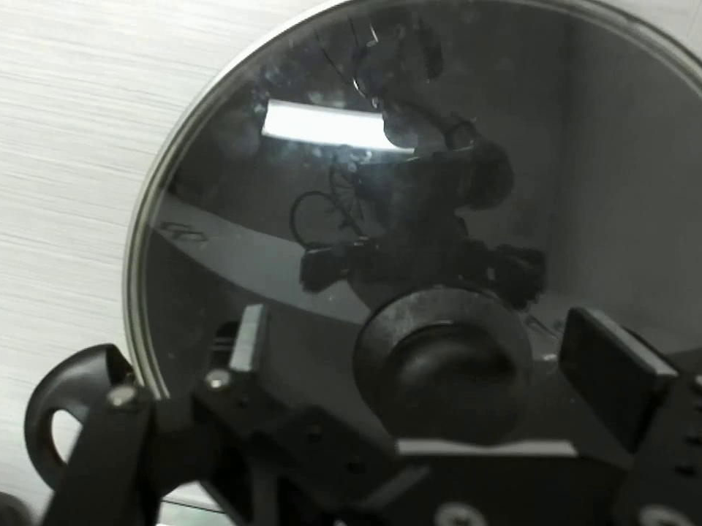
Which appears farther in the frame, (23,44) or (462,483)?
(23,44)

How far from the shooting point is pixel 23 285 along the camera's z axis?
336mm

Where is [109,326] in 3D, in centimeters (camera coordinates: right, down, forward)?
(-15.8, 4.2, 34.1)

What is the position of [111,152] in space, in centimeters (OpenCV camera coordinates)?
(-13.9, -6.4, 30.3)

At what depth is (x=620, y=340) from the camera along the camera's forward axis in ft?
0.464

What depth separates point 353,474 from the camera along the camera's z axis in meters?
0.083

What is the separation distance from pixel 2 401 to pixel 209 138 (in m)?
0.298

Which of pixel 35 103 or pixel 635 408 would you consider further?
pixel 35 103

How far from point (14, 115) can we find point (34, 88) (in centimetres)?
2.2

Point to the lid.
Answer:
[466, 189]

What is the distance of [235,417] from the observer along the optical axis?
0.335 feet

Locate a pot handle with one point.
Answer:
[75,410]

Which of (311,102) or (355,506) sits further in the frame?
(311,102)

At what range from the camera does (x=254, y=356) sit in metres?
0.126

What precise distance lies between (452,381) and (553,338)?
6.3 centimetres

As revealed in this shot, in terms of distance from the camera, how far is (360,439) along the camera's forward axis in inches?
3.60

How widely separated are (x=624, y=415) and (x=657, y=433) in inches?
1.66

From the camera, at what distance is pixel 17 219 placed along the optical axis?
1.052 feet

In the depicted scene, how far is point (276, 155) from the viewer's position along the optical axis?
0.645ft
